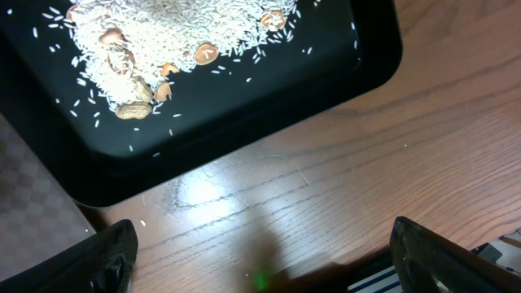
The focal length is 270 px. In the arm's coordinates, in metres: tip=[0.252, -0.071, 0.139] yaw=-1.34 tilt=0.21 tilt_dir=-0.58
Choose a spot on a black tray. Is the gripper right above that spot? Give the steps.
Black tray: pixel (234, 110)
Going straight down, the gripper lands at: (236, 147)
Offset right in the picture ≈ 0.000 m
Offset up in the picture ≈ 0.024 m
Picture right, in the arm's axes = (cos(yaw), sin(yaw)) = (cos(-1.34), sin(-1.34)) = (0.229, -0.973)
Picture up, in the arm's axes = (-sin(yaw), cos(yaw)) = (0.973, 0.229)
Move = offset right × picture right + offset up × picture up = 0.000 × (0.229, -0.973) + 0.024 × (0.973, 0.229) = (0.023, 0.005) m
New position = tip + move = (0.252, -0.071) + (0.023, 0.005) = (0.275, -0.066) m
Length of the move = √(0.023² + 0.005²) = 0.024 m
Lined up (within 0.02 m)? 0.024 ≥ 0.02, so no
